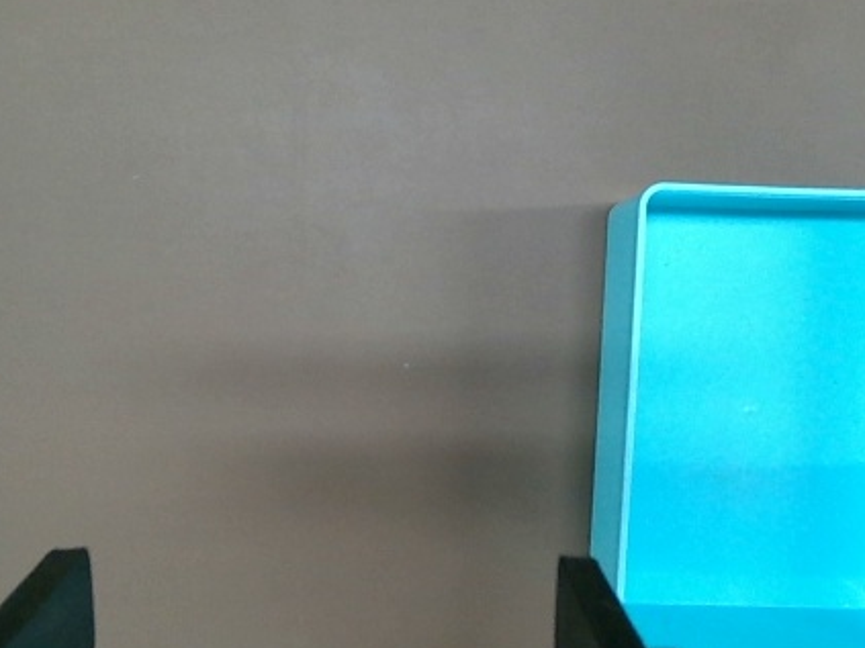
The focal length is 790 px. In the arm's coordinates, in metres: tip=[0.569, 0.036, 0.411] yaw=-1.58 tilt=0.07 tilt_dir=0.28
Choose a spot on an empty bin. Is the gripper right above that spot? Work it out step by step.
Empty bin: pixel (616, 407)
Where the gripper would land: (374, 339)
Offset right in the image ≈ 0.159 m
Offset up in the image ≈ -0.041 m
Image right, in the arm's axes = (cos(yaw), sin(yaw)) = (cos(-1.58), sin(-1.58)) = (-0.009, -1.000)
Image up, in the arm's axes = (-sin(yaw), cos(yaw)) = (1.000, -0.009)
Move = offset right * image right + offset up * image up = 0.159 * (-0.009, -1.000) + (-0.041) * (1.000, -0.009) = (-0.042, -0.159) m
New position = tip + move = (0.569, 0.036) + (-0.042, -0.159) = (0.527, -0.123) m
Length of the move = sqrt((-0.042)^2 + (-0.159)^2) = 0.164 m
Lined up (within 0.02 m)? 0.164 >= 0.02, so no
